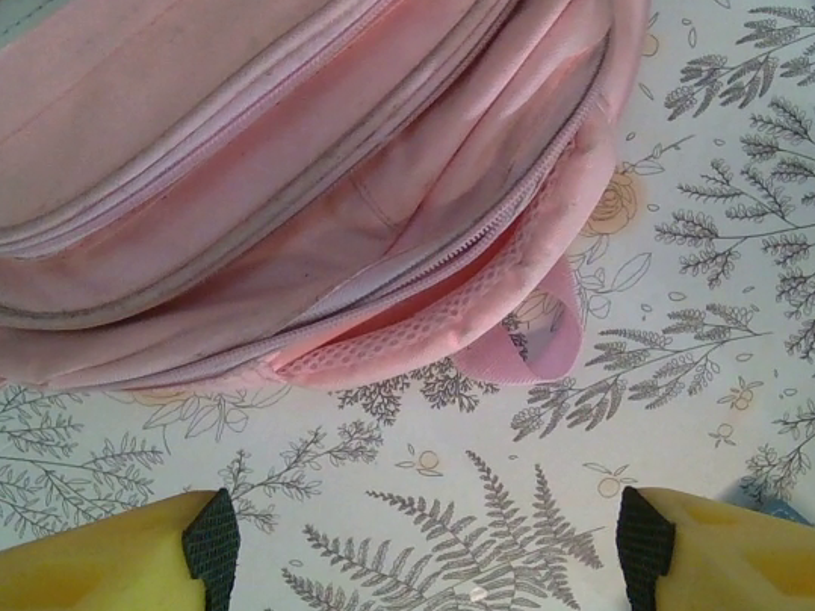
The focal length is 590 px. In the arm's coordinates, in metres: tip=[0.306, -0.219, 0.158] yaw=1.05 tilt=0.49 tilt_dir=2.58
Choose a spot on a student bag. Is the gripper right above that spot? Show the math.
Student bag: pixel (274, 164)
Where the gripper would land: (417, 400)
Gap right in the image ≈ -0.043 m
Gap up in the image ≈ 0.078 m
Image right, in the arm's axes = (cos(yaw), sin(yaw)) = (cos(1.05), sin(1.05)) = (0.498, 0.867)
Image up, in the arm's axes = (-sin(yaw), cos(yaw)) = (-0.867, 0.498)
Move = gap right × image right + gap up × image up = -0.043 × (0.498, 0.867) + 0.078 × (-0.867, 0.498) = (-0.089, 0.002) m
Target = tip + move = (0.306, -0.219) + (-0.089, 0.002) = (0.217, -0.217) m
Distance to move = √((-0.089)² + 0.002²) = 0.089 m
Lined up (within 0.02 m)? 0.089 ≥ 0.02, so no
